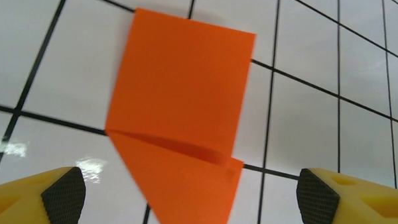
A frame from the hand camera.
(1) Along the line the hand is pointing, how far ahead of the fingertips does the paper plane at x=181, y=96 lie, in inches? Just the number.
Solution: 4.0
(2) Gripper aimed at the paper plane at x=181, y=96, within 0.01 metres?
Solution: no
